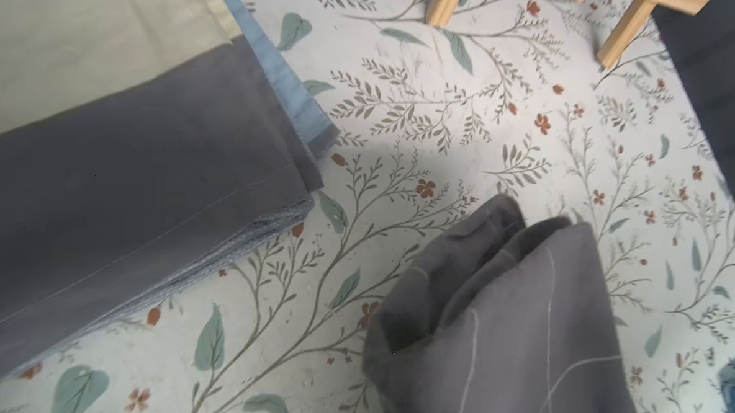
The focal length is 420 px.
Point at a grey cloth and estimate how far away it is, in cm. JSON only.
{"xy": [45, 230], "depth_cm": 18.8}
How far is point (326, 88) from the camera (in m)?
0.28
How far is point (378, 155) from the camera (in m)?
0.28
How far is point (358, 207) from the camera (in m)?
0.27
